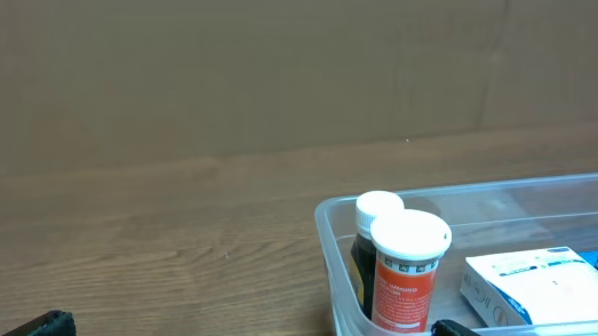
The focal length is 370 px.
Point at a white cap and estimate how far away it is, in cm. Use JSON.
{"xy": [377, 202], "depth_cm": 23.3}
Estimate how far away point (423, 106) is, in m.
0.584
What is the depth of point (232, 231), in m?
0.427
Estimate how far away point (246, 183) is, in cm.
52.6
